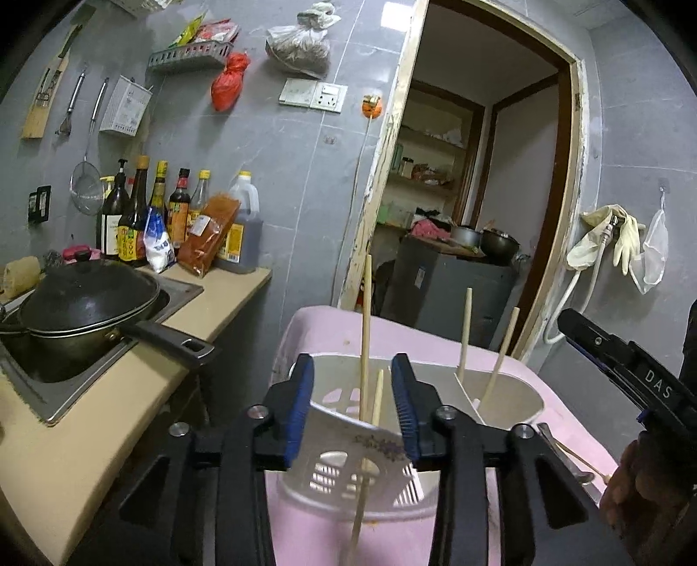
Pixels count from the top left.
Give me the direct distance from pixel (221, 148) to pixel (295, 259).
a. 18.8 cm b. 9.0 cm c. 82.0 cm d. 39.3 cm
d. 39.3 cm
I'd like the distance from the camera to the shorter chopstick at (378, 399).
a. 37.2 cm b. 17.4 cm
b. 17.4 cm
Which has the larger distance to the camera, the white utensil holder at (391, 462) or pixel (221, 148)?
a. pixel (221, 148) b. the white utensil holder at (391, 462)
a. pixel (221, 148)
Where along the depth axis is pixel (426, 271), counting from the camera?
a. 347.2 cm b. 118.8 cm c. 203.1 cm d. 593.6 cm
b. 118.8 cm
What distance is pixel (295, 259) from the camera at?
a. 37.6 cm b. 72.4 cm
b. 72.4 cm
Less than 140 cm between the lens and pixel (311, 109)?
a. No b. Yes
b. Yes
